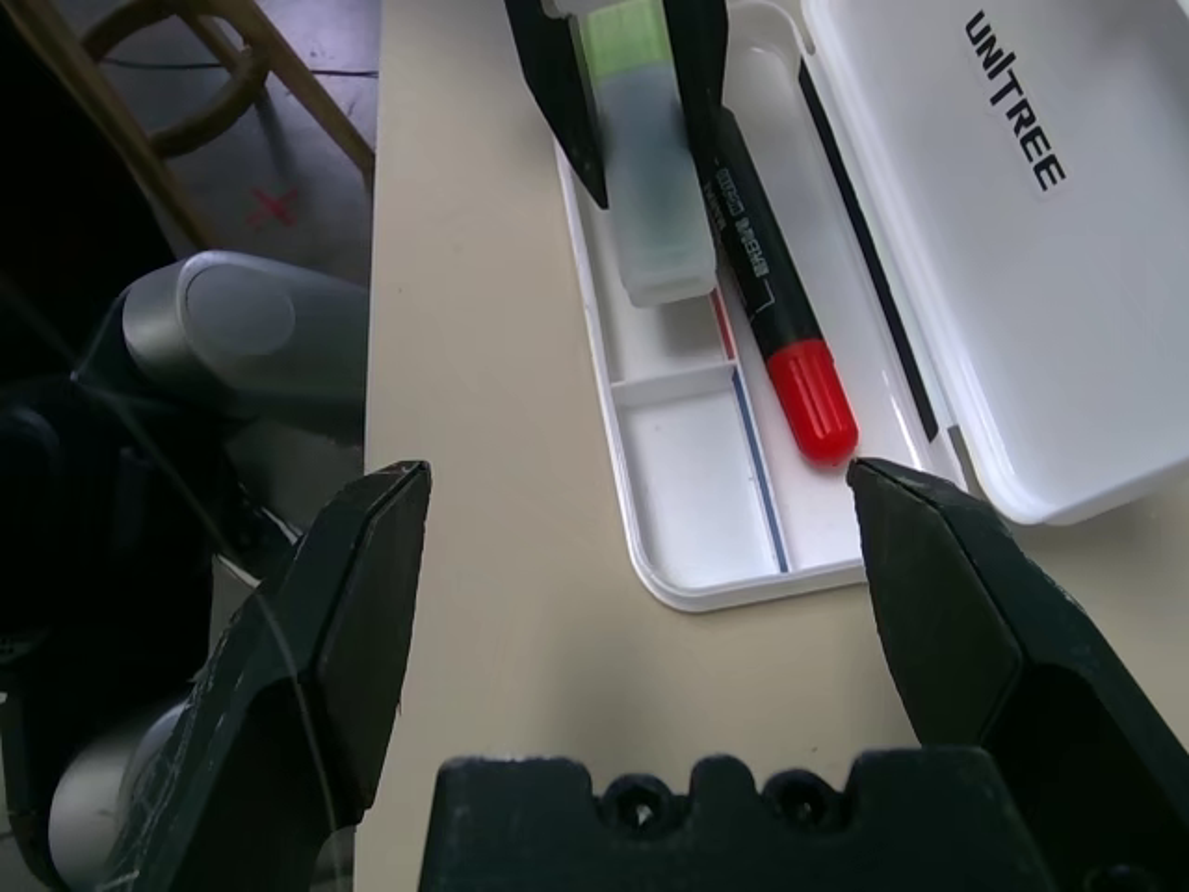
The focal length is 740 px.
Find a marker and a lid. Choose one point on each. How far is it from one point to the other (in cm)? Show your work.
Marker: at (794, 352), depth ≈ 20.1 cm
Lid: at (1013, 131), depth ≈ 17.3 cm
Gap across the image ≈ 6.6 cm
Depth gap = 20.1 − 17.3 = 2.8 cm
Distance = √(gap across the image² + depth gap²) = √(6.6² + 2.8²) = 7.2 cm
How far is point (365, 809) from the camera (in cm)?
9.0
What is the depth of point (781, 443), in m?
0.204
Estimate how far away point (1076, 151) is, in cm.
15.7
